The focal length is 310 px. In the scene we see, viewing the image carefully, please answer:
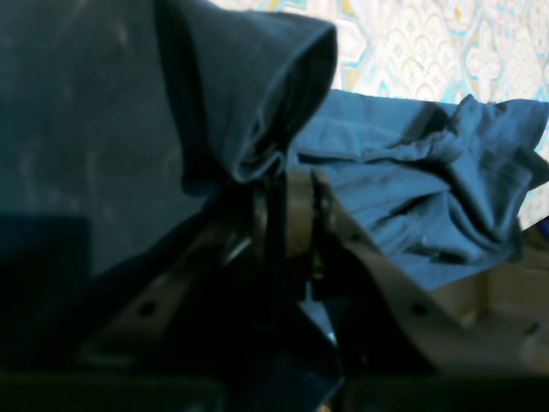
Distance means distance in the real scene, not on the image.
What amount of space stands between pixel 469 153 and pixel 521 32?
265mm

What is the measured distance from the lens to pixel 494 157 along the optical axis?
0.933 ft

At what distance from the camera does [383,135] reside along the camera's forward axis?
0.22m

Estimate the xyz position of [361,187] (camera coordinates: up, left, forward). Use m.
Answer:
(0.012, -0.054, 0.191)

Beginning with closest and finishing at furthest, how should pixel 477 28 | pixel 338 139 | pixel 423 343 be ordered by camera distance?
pixel 423 343
pixel 338 139
pixel 477 28

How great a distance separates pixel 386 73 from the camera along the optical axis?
0.792 feet

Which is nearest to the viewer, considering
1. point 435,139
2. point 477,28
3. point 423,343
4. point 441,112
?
point 423,343

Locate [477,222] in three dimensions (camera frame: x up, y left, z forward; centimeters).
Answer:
(-1.5, -17.8, 26.2)

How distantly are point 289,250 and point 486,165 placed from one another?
0.873 ft

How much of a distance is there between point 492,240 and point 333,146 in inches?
7.85

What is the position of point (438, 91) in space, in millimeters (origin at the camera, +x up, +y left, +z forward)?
(106, -153, 281)

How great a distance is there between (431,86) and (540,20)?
323 mm

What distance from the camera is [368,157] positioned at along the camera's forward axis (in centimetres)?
19.6

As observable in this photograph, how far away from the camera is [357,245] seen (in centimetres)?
8.2

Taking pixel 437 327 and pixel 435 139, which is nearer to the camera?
pixel 437 327

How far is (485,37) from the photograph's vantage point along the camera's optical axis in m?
0.32

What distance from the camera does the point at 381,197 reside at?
199mm

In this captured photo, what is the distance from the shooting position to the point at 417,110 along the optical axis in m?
0.25

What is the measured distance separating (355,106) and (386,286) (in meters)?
0.17

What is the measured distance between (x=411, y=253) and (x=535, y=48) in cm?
39.8

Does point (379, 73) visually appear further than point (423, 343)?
Yes

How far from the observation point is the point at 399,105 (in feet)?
0.80

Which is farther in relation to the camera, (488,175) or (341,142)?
(488,175)
